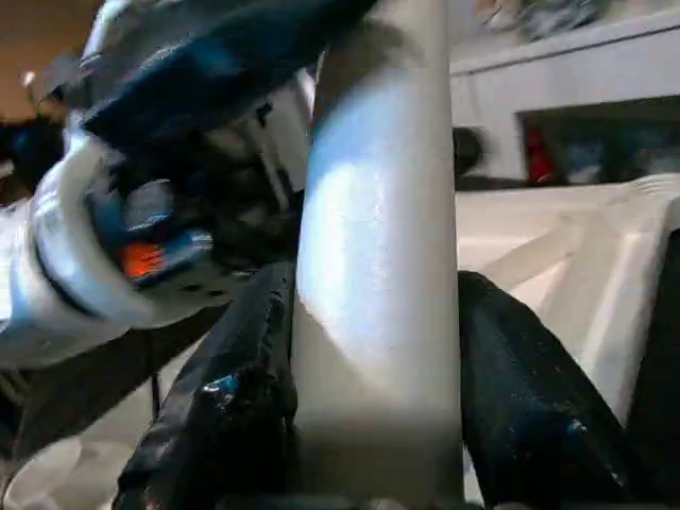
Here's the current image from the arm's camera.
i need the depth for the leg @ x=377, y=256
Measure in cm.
9
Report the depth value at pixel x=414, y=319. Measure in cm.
9
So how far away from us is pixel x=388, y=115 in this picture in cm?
10
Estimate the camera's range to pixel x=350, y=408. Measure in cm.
8
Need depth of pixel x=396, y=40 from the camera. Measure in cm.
11
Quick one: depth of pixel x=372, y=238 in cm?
9
